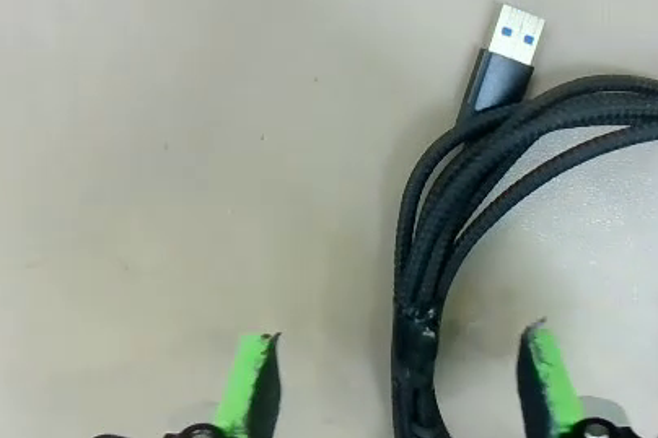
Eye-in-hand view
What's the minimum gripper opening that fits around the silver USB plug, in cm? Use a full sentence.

The real-world width of the silver USB plug is close to 1.1 centimeters.

